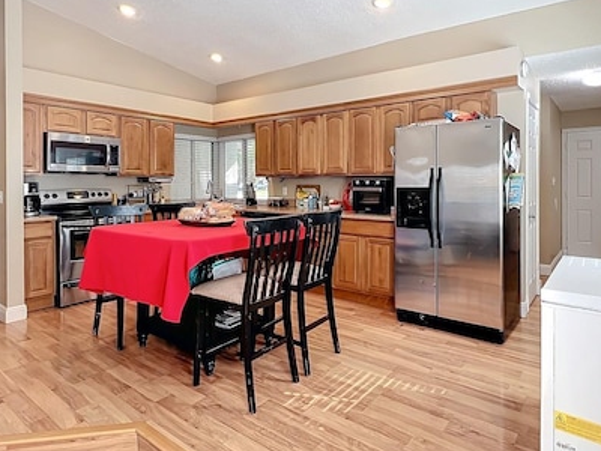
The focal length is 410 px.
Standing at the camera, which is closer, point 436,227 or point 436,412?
point 436,412

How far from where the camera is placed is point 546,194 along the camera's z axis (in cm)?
496

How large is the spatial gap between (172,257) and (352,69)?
3287 millimetres

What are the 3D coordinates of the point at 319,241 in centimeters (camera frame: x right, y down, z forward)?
(13, 9, 275)

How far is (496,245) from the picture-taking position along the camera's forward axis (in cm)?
303

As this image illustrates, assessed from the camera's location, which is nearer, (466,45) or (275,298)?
(275,298)

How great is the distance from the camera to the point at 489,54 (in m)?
3.39

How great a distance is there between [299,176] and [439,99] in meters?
2.08

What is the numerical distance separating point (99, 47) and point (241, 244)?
3921 mm

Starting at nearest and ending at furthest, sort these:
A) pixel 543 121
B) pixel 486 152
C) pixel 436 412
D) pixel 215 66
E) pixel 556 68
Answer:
pixel 436 412
pixel 486 152
pixel 556 68
pixel 543 121
pixel 215 66

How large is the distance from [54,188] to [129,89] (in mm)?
1448

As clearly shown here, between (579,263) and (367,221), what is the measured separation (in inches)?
91.7

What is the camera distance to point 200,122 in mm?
5911

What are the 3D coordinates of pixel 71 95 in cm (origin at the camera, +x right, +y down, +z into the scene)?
(-249, -144, 455)

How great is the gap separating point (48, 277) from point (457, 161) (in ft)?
12.6

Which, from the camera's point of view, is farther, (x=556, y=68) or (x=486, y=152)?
(x=556, y=68)

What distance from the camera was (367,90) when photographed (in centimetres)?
428

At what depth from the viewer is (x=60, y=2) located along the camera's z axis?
4319mm

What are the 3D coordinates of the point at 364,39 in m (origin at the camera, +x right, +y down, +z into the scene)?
(0.71, -2.04, 4.27)

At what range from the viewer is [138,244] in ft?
8.34

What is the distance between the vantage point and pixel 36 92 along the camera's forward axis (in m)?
4.31

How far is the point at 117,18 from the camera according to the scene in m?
4.56

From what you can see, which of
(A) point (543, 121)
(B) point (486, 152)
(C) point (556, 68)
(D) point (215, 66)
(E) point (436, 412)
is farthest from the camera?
(D) point (215, 66)
